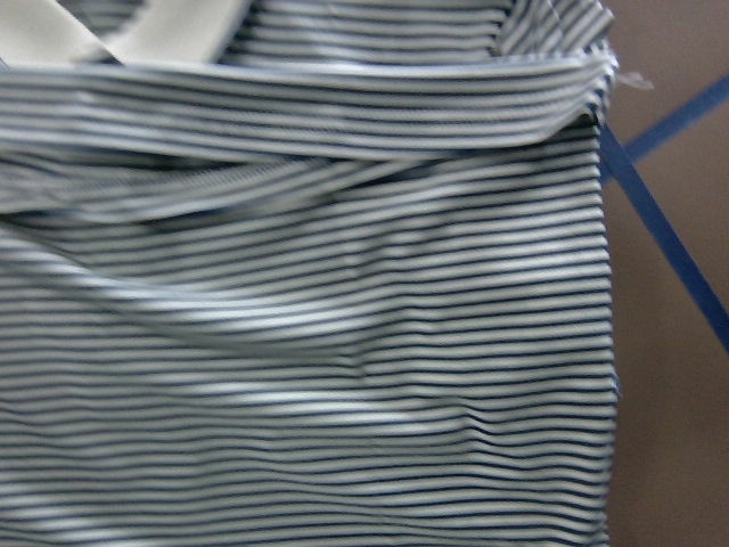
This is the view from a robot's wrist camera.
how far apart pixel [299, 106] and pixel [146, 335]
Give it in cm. 14.8
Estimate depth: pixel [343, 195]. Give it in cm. 27.5
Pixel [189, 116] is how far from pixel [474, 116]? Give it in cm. 14.8
